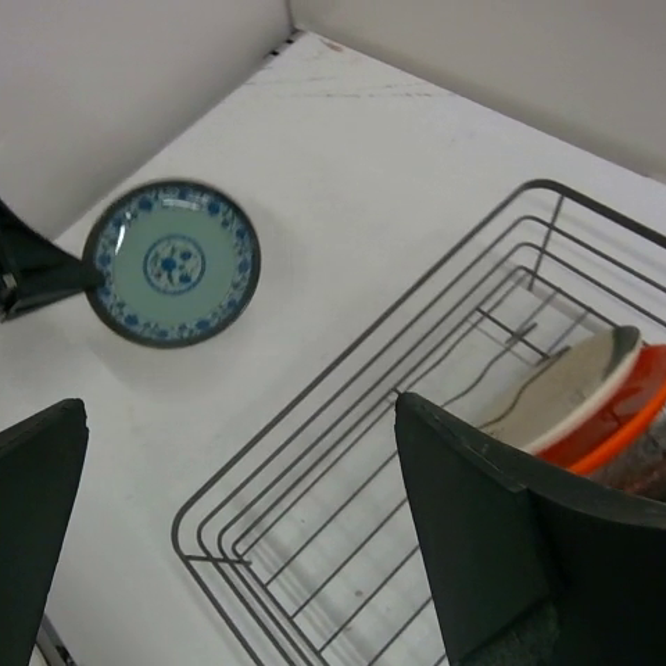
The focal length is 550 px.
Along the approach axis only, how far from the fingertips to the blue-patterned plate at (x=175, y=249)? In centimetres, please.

about 28.0 cm

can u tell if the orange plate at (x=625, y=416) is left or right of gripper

right

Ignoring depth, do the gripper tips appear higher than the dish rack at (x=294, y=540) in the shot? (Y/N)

Y

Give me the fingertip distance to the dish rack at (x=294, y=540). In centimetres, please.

about 34.4 cm

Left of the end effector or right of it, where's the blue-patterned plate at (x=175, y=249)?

left

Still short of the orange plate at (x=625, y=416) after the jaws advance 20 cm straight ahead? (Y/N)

N

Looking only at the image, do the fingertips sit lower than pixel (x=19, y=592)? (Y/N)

N

